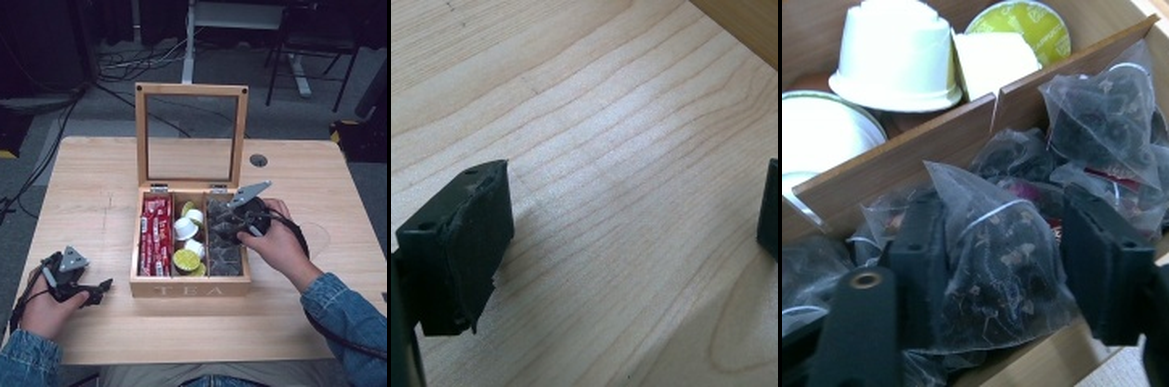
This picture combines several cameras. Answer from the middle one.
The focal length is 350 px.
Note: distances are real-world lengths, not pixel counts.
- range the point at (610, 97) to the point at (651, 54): 26 mm
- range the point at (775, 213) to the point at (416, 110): 118 mm
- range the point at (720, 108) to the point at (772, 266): 56 mm
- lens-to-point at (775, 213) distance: 82 mm
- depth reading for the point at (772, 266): 94 mm
